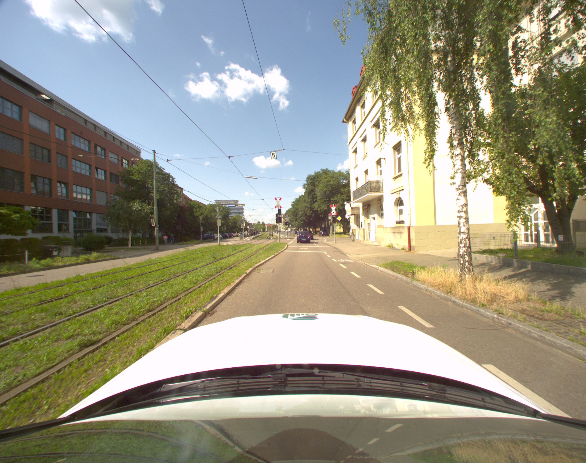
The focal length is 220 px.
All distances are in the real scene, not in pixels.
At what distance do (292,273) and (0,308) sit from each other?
6.86 metres

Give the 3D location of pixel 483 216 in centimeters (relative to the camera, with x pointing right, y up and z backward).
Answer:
(1138, 85, -1340)

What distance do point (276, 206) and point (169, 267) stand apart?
16.2 m

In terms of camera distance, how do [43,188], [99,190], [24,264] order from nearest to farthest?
[24,264] → [43,188] → [99,190]

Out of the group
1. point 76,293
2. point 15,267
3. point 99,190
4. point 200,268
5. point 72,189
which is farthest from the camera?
point 99,190

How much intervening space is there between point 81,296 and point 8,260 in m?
15.2

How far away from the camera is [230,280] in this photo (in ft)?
20.6

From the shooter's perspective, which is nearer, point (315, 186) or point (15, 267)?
point (15, 267)

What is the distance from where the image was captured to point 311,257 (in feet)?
41.8

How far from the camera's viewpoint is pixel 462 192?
5.19 m

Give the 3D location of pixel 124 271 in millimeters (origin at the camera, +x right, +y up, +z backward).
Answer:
(-7167, -1680, -9082)

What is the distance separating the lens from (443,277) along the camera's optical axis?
5.47 m

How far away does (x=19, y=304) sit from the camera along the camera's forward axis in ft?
16.4

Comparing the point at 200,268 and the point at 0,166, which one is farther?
the point at 0,166

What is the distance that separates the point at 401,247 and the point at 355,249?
3109 millimetres

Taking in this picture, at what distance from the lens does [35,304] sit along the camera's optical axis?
4795mm

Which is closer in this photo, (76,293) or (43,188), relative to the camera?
(76,293)

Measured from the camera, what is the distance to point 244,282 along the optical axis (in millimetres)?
6386

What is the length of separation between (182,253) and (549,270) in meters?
18.5

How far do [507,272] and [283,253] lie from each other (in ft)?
35.7

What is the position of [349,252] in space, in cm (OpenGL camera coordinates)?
(352, -148, -1464)

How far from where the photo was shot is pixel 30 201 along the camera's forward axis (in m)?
29.0

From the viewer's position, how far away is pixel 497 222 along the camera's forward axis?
13.4m
